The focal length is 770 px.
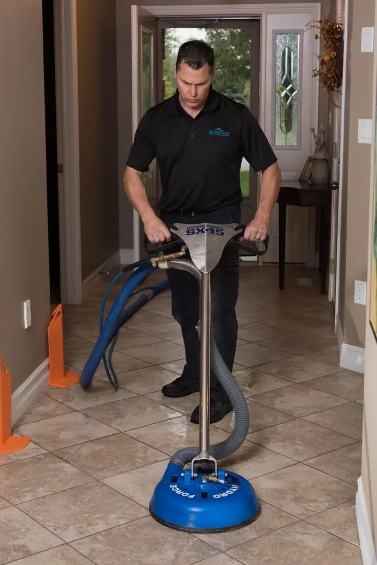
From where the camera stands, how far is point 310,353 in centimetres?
425

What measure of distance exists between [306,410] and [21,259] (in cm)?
141

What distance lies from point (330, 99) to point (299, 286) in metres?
1.46

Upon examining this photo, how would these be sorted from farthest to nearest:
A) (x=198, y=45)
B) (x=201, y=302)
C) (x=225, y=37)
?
(x=225, y=37)
(x=198, y=45)
(x=201, y=302)

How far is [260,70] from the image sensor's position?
6.62m

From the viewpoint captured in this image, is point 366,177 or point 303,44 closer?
point 366,177

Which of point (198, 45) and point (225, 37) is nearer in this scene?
point (198, 45)

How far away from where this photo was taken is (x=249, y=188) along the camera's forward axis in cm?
782

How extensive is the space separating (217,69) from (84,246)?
3.17 meters

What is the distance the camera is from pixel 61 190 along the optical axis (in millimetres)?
5289

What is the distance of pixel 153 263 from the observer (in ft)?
8.38

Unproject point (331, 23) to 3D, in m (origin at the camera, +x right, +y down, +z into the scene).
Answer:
(0.92, -1.66, 4.93)

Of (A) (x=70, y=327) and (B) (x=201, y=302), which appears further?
(A) (x=70, y=327)

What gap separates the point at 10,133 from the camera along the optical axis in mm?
3141

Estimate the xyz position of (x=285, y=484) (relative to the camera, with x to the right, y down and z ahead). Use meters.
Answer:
(0.33, 0.70, 2.65)

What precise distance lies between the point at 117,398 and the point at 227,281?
79 cm

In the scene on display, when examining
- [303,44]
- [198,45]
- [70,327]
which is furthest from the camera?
[303,44]

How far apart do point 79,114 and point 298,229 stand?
2320mm

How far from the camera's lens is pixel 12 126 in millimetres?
3162

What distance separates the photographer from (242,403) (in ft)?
7.98

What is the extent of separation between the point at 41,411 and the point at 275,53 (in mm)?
4315

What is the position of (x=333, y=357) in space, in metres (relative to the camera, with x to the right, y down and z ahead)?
(0.79, 0.41, 4.18)

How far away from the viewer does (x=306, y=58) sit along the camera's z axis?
6.52m
